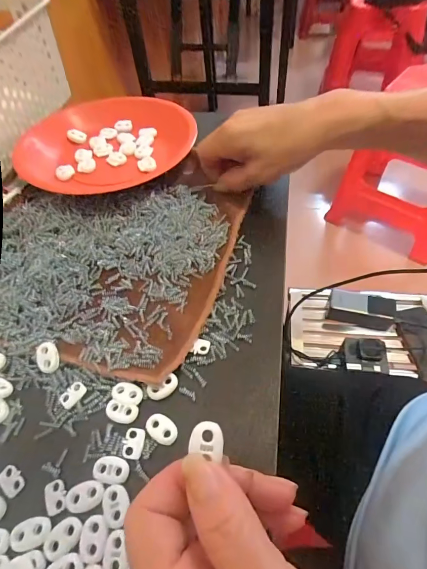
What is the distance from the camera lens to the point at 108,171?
39.2 centimetres

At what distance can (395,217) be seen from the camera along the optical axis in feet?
3.739

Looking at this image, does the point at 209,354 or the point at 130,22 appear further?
the point at 130,22

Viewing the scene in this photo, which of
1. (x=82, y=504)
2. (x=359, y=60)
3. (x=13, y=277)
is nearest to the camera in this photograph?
(x=82, y=504)

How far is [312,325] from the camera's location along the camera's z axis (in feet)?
2.465

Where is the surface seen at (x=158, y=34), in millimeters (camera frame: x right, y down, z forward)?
(-169, -761, 1070)

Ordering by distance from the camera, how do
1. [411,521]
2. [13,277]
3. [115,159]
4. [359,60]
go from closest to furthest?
[411,521] < [13,277] < [115,159] < [359,60]

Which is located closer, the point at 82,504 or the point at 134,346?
the point at 82,504

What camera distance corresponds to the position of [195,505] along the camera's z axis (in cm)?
13.8

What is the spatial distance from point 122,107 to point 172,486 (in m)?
0.442

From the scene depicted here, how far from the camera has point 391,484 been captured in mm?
279

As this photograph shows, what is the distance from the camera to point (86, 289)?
0.302 metres

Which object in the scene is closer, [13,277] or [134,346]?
[134,346]

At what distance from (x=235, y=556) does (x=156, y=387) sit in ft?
0.455

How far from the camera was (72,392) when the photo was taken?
9.79 inches

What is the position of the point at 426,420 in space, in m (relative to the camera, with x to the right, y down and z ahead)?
(0.200, 0.128, 0.327)

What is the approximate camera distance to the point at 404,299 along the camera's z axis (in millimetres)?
782

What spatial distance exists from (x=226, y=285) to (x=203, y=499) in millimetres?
180

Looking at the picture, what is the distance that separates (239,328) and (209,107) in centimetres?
99.2

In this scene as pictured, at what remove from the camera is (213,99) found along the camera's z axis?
3.443 ft

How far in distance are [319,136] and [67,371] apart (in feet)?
0.885

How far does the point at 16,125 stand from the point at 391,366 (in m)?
0.847

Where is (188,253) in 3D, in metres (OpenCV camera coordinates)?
(-0.022, -0.027, 0.311)
